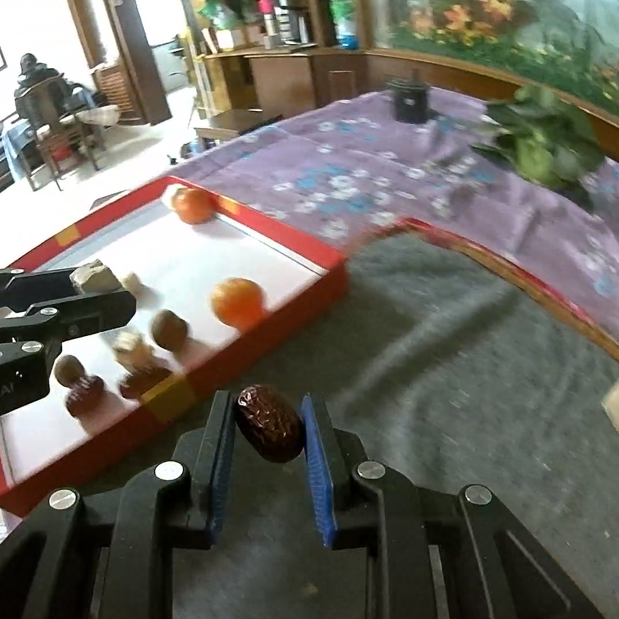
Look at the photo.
Should the red-rimmed white tray at (34,451) go down or up in the frame in order to reach the small round brown fruit at (167,329)?
(A) down (B) up

B

Quick check: is the small round brown fruit at (167,329) less than 1.6in wide?
(A) No (B) Yes

B

To get to the small round brown fruit at (167,329), must the red-rimmed white tray at (34,451) move right or left in the picture?
(A) right (B) left

A

